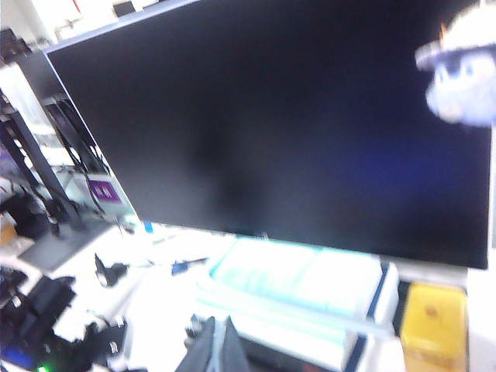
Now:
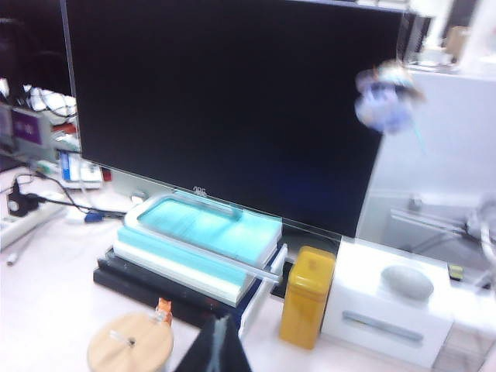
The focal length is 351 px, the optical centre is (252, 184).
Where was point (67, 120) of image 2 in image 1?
hidden
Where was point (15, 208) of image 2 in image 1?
[105, 282]
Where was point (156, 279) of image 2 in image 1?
[244, 345]
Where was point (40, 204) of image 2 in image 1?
[128, 269]
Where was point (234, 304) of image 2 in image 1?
[338, 368]
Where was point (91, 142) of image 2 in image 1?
[143, 206]
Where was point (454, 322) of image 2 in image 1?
out of view
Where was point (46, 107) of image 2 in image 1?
hidden
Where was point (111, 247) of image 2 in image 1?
[193, 314]
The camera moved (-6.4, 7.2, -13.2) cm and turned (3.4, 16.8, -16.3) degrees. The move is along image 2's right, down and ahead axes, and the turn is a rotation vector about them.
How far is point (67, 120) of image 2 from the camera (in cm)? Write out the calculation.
Match in image 1: hidden, so can't triangulate
Depth by eye ≈ 105.5 cm
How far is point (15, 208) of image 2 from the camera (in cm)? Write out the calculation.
Match in image 1: (105, 282)
Lens distortion: small
Without the rotation = (105, 282) rotated by (-3.4, -16.8, 16.3) degrees = (-73, 255)
Disparity in x = -73 − 15 = -88 px
Pixels from centre = -73 − 252 = -325 px
Depth = (focal length × move right − pixels from centre × move ahead) / disparity = (351 × (-6.4) − (-325) × (-13.2)) / (-88) = (-2246.4 − 4290) / (-88) = -6536.4 / (-88) = 74.3 cm
